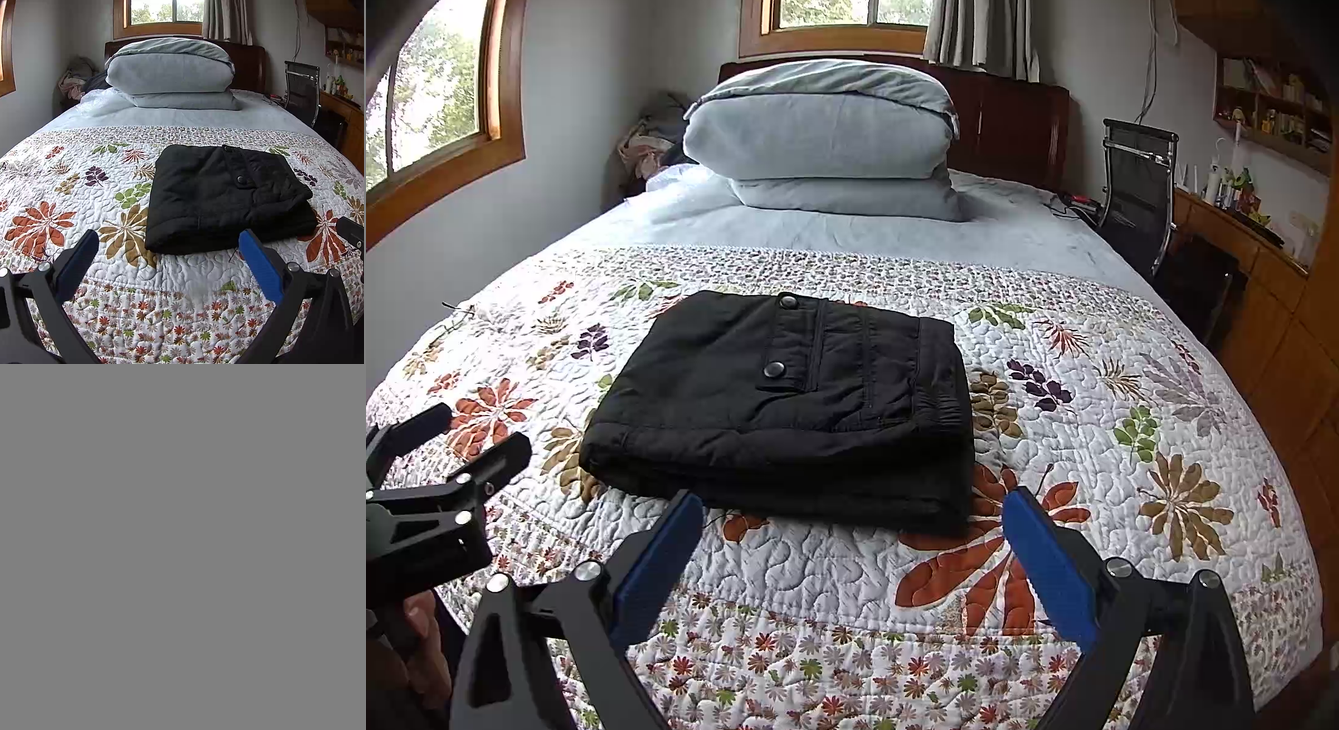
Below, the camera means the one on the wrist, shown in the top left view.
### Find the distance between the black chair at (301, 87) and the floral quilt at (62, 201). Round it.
174 centimeters.

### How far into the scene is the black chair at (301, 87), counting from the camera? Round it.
105 centimeters.

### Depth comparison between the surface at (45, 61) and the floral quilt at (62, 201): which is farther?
The surface at (45, 61).

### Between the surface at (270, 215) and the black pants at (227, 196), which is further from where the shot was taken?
The black pants at (227, 196).

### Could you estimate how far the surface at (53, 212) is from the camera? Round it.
29 centimeters.

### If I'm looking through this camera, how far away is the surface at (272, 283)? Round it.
7 centimeters.

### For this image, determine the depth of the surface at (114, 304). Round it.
18 centimeters.

